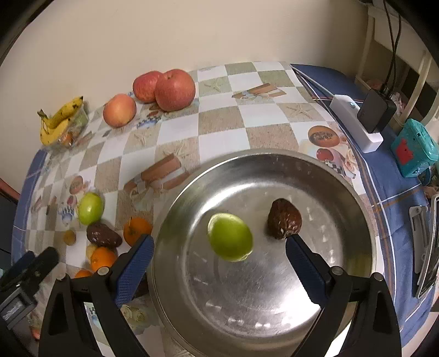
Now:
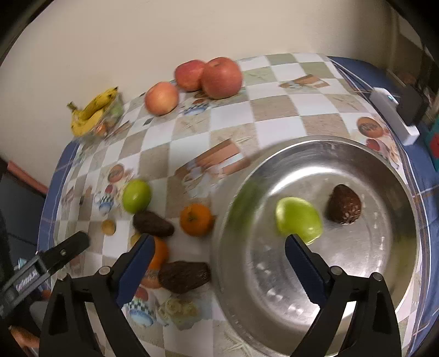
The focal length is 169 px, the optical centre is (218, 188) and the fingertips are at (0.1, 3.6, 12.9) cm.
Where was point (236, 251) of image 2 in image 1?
[171, 264]
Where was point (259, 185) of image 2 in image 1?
[194, 200]
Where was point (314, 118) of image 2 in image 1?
[261, 129]
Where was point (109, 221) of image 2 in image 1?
[70, 232]
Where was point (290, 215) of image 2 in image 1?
[217, 232]
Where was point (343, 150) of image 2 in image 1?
[285, 163]
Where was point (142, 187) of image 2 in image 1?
[95, 201]
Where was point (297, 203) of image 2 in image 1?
[226, 220]
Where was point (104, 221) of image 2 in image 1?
[66, 231]
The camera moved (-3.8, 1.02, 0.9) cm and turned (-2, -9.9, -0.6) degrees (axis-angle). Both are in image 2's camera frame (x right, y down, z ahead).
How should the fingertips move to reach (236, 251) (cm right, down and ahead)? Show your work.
Match in image 1: (171, 264)
Lens distortion: too large to triangulate
Depth ~ 15.5 cm
Right of the camera ~ 1.7 cm
Down from the camera ~ 6.0 cm
From the fingertips = (right, down, depth) - fingertips = (1.7, 6.0, 15.5) - (0.1, 3.6, 12.9) = (1.6, 2.4, 2.6) cm
Between the fingers? no
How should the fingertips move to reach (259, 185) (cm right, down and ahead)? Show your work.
Match in image 1: (194, 200)
Lens distortion: small
Corrected for the turn = (194, 200) rotated by (2, 9.9, 0.6) degrees = (223, 194)
Disparity in x = 223 - 259 = -36 px
Pixels from centre = 223 - 218 = 5 px
Depth = (focal length * move right - pixels from centre * move ahead) / disparity = (169 * (-3.8) - 5 * 0.9) / (-36) = (-642.2 - 4.5) / (-36) = -646.7 / (-36) = 18.0 cm
Right of the camera ~ 4.5 cm
Down from the camera ~ -0.4 cm
From the fingertips = (right, down, depth) - fingertips = (4.5, -0.4, 18.0) - (0.1, 3.6, 12.9) = (4.4, -4.0, 5.1) cm
Between the fingers? no
